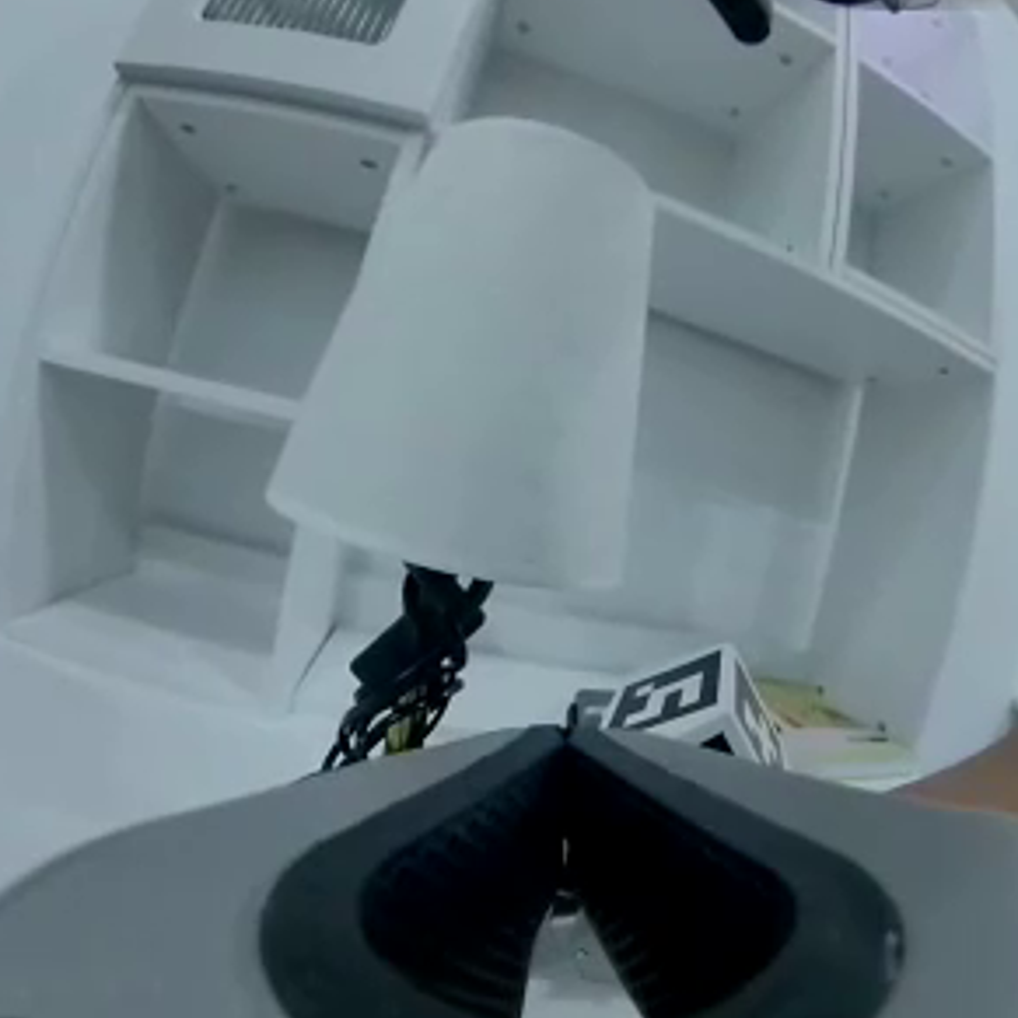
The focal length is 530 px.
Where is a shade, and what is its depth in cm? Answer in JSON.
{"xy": [467, 418], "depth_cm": 17.0}
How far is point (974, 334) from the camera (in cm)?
56.5
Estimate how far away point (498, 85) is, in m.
0.62
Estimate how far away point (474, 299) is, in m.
0.17
